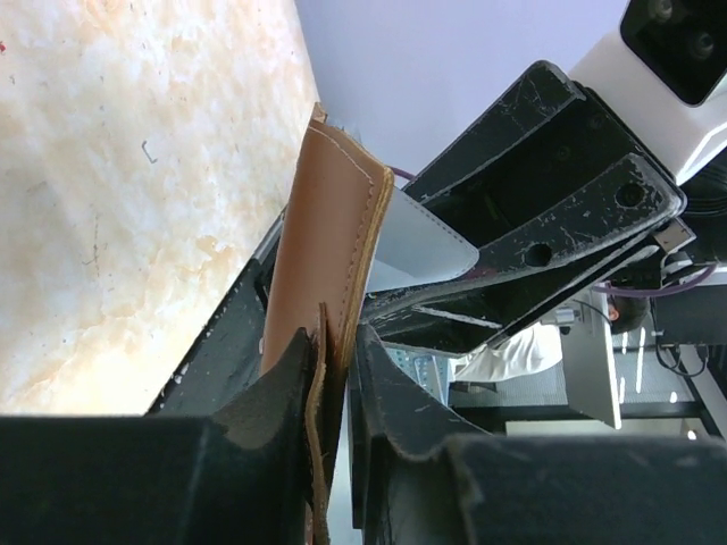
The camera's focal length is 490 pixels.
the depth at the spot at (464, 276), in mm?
around 167 millimetres

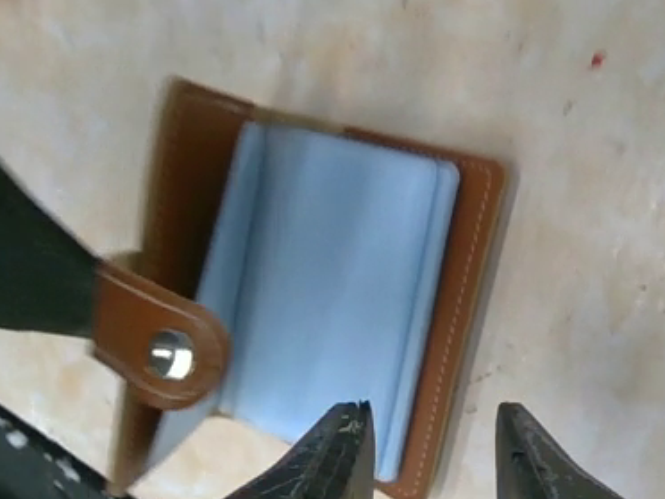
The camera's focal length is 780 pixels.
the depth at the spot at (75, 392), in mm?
around 319 millimetres

